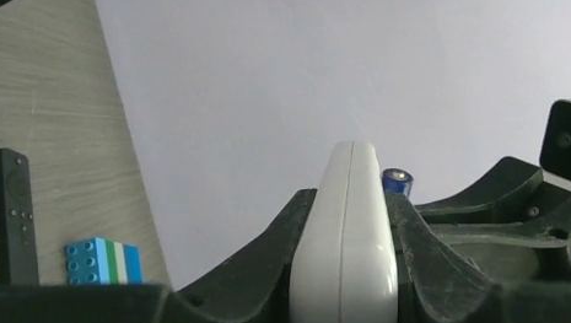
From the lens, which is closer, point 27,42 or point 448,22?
point 27,42

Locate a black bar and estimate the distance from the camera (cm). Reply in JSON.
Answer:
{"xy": [14, 215], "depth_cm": 48.8}

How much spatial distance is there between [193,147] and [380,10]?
0.36m

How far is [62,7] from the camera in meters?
0.71

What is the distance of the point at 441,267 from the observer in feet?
0.29

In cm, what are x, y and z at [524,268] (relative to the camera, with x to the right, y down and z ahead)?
(9.5, 4.3, 20.2)

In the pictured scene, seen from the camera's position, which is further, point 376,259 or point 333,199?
point 333,199

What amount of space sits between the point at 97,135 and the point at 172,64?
0.586 ft

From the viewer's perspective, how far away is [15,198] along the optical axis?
49.5 centimetres

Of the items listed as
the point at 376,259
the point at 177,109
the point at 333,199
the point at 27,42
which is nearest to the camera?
the point at 376,259

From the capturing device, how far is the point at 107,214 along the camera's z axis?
684 millimetres

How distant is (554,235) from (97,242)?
478 millimetres

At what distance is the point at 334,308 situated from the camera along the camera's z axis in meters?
0.08

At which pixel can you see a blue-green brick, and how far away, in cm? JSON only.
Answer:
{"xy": [102, 260], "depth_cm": 57.6}

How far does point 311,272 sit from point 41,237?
51.7 cm

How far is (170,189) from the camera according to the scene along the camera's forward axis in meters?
0.84

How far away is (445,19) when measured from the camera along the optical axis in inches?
31.73

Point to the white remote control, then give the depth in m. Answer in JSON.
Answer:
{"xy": [345, 258], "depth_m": 0.080}

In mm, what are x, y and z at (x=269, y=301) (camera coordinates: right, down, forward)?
(-2, 20, 76)

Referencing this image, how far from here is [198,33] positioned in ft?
2.73
